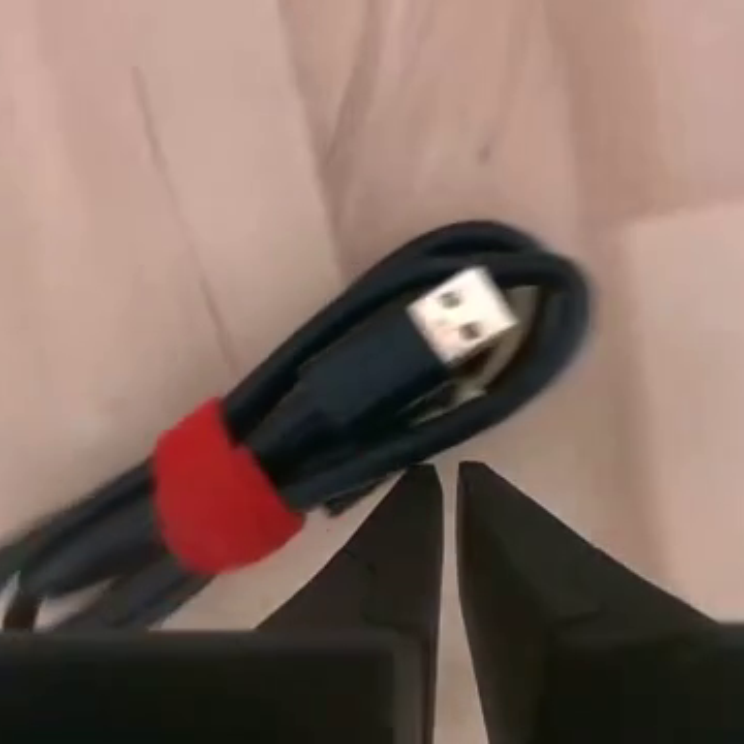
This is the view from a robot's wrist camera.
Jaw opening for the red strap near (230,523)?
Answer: In reality, the red strap near (230,523) is 20 millimeters wide.
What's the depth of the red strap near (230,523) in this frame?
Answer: Relative to the camera, the red strap near (230,523) sits at a depth of 111 millimeters.
